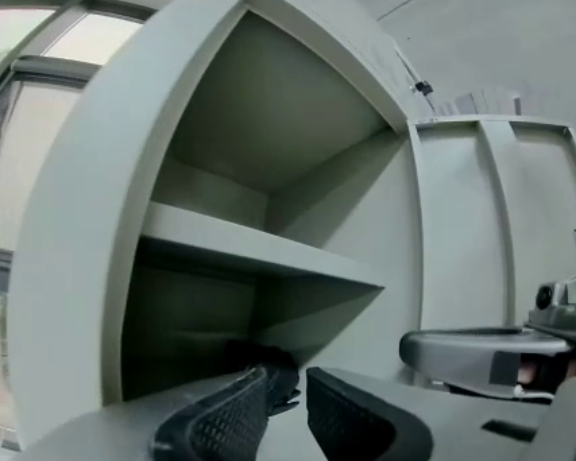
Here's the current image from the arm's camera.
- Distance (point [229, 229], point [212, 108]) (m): 0.28
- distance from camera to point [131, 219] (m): 0.06
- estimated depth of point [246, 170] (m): 0.49
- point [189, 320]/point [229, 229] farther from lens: point [189, 320]
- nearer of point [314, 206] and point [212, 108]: point [212, 108]
